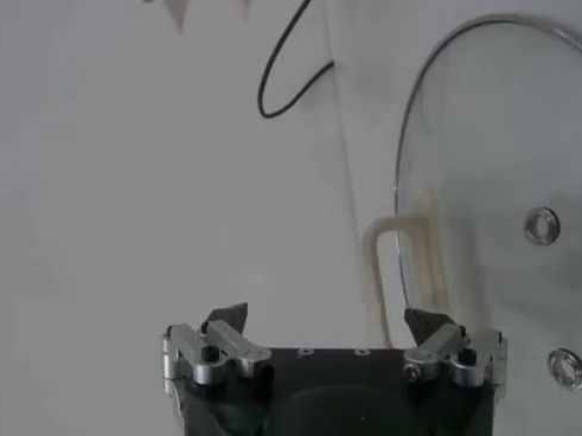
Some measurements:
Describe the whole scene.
A black gripper with silver metal joints reaches in from the bottom of the view over a pale surface. On the right is a round, see-through object with a metal rim, a cream-coloured handle and small metal rings. A thin black cable curves across the surface near the top.
Give me the range from the camera to the lid at pixel <543, 202>.
0.168 m
How far off is the spot at pixel <473, 183> from whoever took this picture?
0.218 m
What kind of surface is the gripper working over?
It is a plain, pale, smooth surface with a faint seam or edge running along it.
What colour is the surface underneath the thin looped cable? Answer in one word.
White
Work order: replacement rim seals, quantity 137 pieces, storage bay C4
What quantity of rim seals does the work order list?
137 pieces
